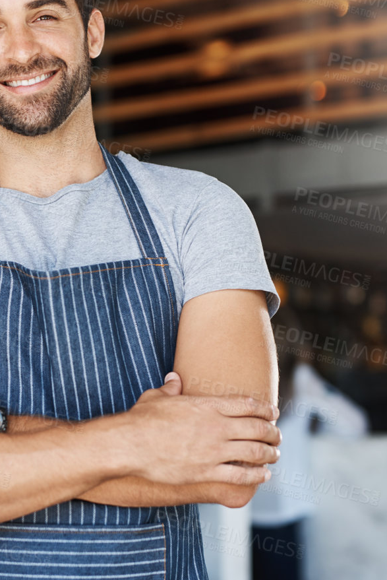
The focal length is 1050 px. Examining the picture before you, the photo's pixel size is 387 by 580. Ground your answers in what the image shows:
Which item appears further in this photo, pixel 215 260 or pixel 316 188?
pixel 316 188

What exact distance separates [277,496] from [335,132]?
162 cm

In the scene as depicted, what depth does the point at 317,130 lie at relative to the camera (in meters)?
4.56

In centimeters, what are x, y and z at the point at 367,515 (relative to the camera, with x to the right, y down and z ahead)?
(62, 81, 379)

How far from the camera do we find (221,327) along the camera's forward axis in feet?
4.32

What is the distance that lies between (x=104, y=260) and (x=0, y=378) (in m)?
0.21

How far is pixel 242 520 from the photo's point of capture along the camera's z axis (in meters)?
3.13

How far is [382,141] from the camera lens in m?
4.34

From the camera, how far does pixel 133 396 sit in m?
1.35

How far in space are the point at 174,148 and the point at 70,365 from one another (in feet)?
12.3

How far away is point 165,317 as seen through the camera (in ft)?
4.51

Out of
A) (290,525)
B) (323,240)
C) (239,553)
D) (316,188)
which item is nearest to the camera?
(239,553)

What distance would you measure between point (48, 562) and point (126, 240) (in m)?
0.43

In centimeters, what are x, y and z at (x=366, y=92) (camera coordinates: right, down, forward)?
(73, -84, 455)

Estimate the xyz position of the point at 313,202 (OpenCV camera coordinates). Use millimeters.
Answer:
(509, -369, 4535)

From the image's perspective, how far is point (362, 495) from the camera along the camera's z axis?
382 centimetres

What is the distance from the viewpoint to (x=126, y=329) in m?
1.36

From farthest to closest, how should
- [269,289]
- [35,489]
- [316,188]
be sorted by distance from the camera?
[316,188] > [269,289] > [35,489]

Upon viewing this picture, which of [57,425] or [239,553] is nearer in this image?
[57,425]

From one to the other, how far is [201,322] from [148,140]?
382 cm

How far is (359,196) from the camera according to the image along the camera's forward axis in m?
4.49

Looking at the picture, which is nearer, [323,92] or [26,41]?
[26,41]

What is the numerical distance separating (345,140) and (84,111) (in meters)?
3.11
